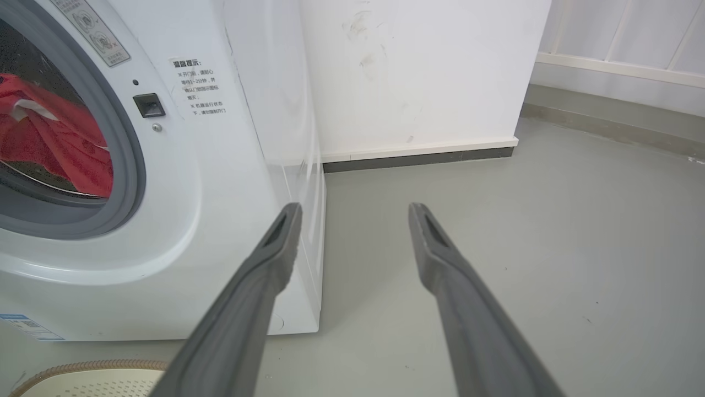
[INFO] depth excess of the point at x=563, y=157 over the point at x=207, y=113 (cm): 68.7
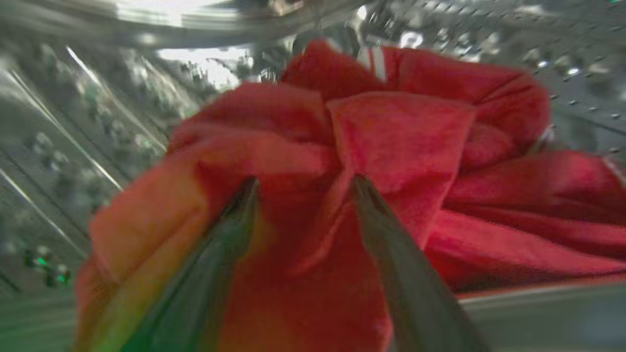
[INFO] depth excess of the point at x=357, y=37 over the point at x=438, y=337 (cm): 23.0
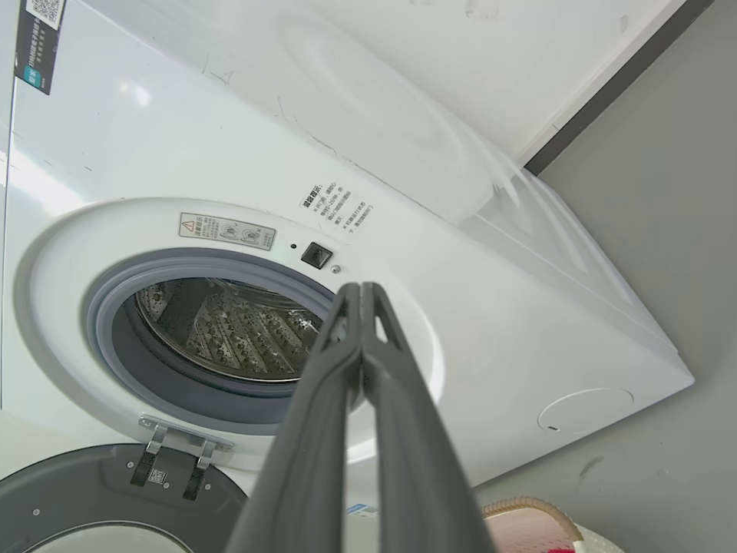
[INFO] depth excess of the point at x=464, y=364 over the point at x=203, y=215 (cm): 9.7
